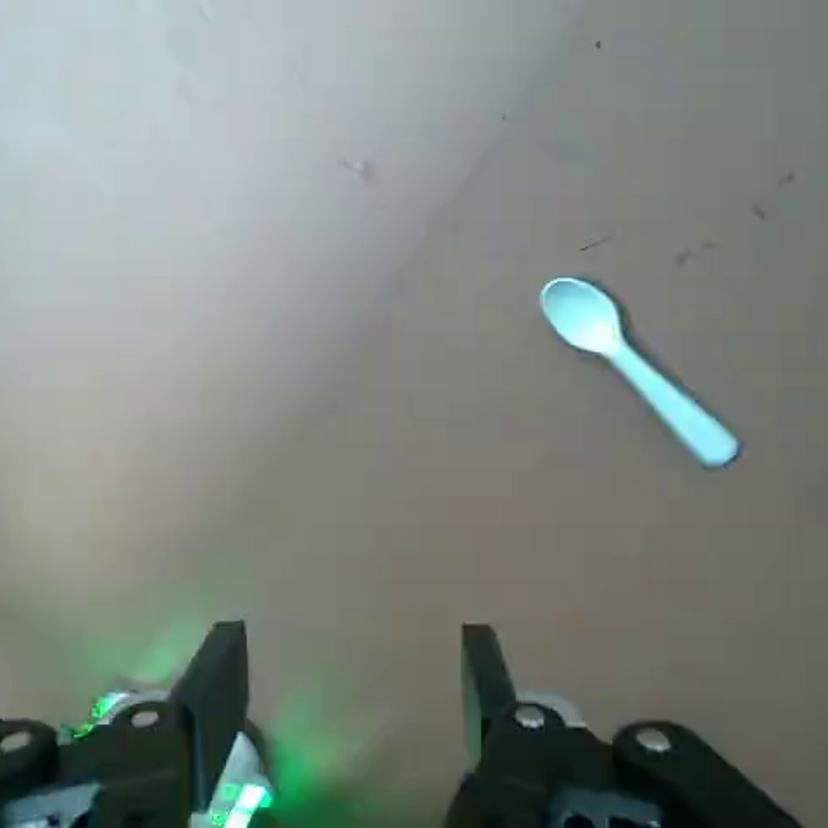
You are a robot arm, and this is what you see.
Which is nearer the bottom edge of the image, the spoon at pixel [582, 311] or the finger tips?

The finger tips.

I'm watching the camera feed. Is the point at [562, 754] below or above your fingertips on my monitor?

Below.

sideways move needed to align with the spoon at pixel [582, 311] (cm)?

Right by 11.7 cm.

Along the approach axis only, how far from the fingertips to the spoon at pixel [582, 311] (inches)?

About 9.7 in.

